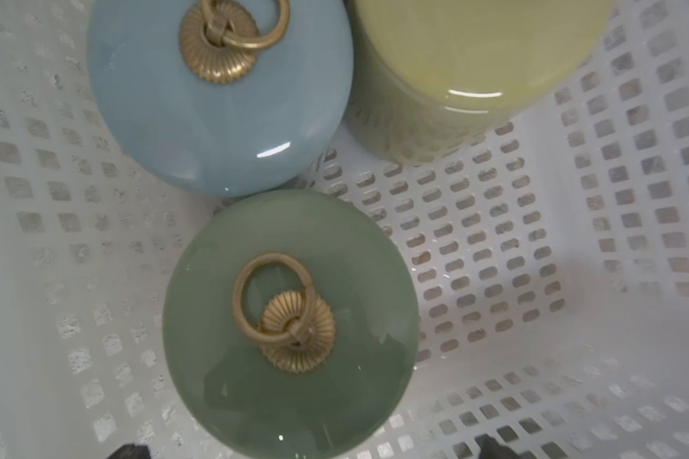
[request] To remove the canister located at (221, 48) from the shot by discarding one half, right or left, which half goes?
[reply] left
[request] Where would the canister land, bottom or top, once the image is given a quarter-turn clockwise?
[reply] top
